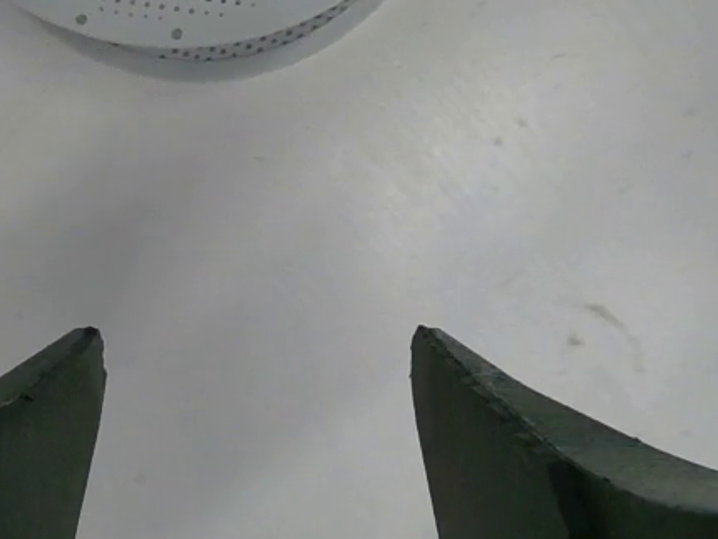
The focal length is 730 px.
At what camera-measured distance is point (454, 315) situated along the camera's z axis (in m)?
0.309

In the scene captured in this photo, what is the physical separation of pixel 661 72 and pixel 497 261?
0.102 metres

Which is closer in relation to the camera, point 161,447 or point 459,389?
point 459,389

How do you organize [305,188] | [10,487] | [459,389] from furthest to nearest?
[305,188] > [459,389] > [10,487]

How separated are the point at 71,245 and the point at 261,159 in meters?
0.088

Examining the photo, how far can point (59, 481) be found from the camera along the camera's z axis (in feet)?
0.360

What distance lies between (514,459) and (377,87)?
23.1 centimetres

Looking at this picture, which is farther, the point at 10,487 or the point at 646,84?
the point at 646,84

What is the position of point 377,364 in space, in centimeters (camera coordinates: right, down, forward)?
(0.6, 4.0, 30.7)

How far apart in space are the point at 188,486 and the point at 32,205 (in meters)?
0.137

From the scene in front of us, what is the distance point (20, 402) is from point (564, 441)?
0.070m

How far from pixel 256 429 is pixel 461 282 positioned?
0.106 meters

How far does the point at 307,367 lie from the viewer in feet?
0.999

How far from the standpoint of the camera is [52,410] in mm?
105

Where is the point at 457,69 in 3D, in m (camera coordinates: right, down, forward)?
(0.039, -0.082, 0.302)

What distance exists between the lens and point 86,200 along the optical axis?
11.45 inches

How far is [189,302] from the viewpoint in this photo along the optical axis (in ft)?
0.978

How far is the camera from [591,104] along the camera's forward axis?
12.12 inches

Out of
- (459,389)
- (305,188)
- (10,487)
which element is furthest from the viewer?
(305,188)

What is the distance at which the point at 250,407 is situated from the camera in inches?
11.95

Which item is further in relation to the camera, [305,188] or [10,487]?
[305,188]

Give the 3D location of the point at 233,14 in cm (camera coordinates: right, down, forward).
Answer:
(-4.1, -8.1, 22.4)

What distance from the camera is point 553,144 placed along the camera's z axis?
12.12 inches
